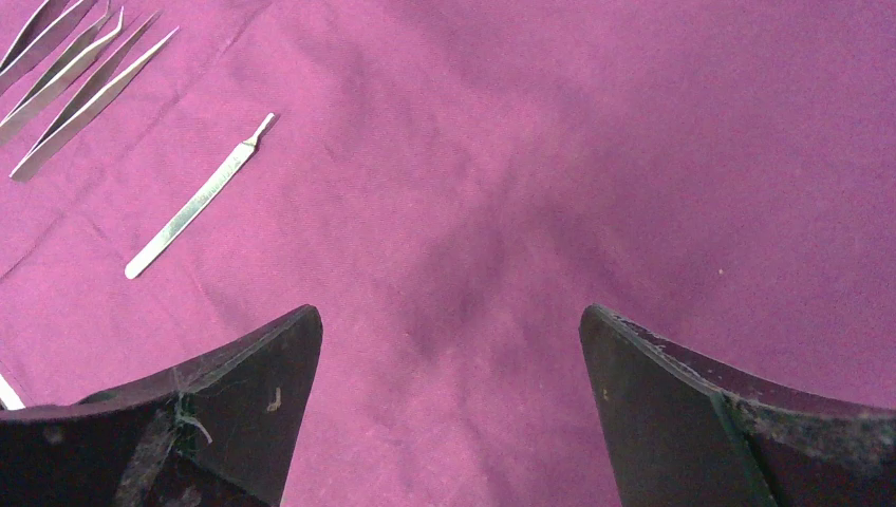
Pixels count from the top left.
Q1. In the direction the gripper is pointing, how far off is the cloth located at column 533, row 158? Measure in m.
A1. 0.104 m

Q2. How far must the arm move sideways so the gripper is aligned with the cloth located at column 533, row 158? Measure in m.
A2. 0.041 m to the right

